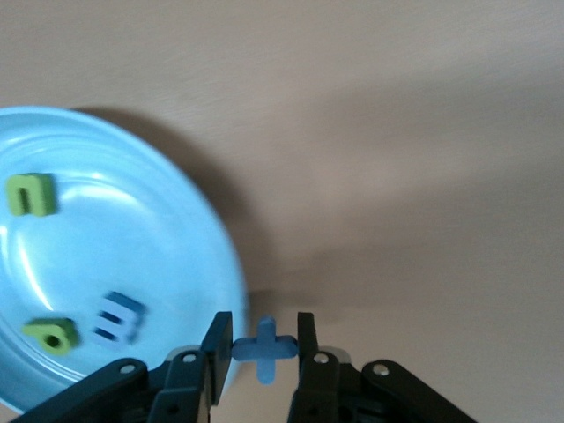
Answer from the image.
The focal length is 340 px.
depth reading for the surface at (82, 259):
20.2 cm
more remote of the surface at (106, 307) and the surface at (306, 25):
the surface at (106, 307)
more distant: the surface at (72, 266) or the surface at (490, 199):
the surface at (72, 266)
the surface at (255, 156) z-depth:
17.8 cm
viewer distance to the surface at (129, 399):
10.4 cm
